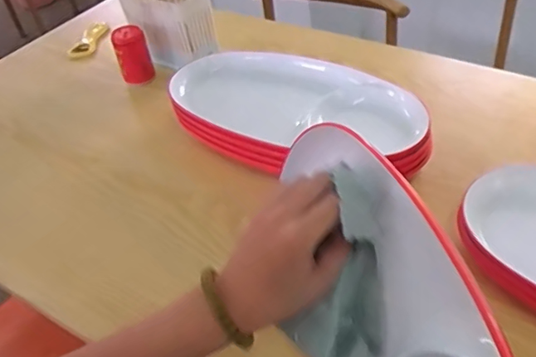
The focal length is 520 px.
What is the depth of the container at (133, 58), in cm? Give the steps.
Endpoints: (124, 25), (143, 84)
True size ≈ 9.4 cm
Size in the image = √((143 − 124)² + (84 − 25)²) = 62 px
Depth = focal length × true size ÷ size in the image = 520 × 9.4 ÷ 62 = 78.8 cm
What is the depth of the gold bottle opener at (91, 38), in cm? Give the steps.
Endpoints: (105, 23), (75, 59)
True size ≈ 8.3 cm
Size in the image = √((105 − 75)² + (59 − 23)²) = 47 px
Depth = focal length × true size ÷ size in the image = 520 × 8.3 ÷ 47 = 91.8 cm
